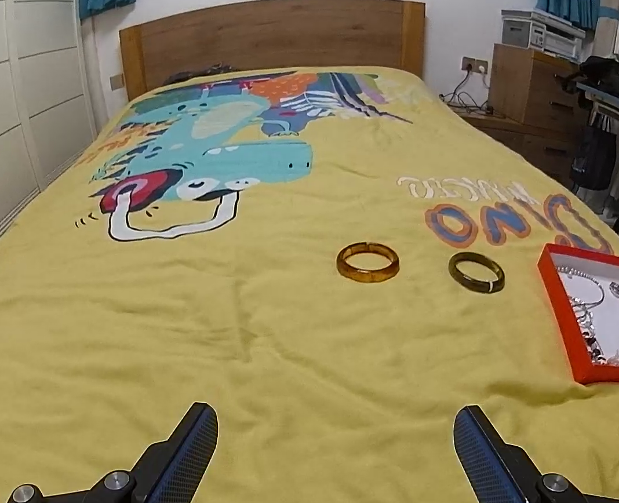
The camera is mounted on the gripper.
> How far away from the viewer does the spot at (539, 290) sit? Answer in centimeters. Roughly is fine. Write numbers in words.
Thirty-eight centimetres.
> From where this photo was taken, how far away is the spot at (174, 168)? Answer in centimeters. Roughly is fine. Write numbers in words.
Seventy-seven centimetres.
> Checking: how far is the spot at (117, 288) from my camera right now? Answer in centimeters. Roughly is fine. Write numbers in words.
Forty-three centimetres.
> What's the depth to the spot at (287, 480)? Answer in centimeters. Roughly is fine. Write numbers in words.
Twenty-three centimetres.
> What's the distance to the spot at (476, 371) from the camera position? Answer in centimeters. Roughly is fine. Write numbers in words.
Twenty-nine centimetres.
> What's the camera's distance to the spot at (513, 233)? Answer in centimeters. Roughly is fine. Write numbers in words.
Forty-nine centimetres.
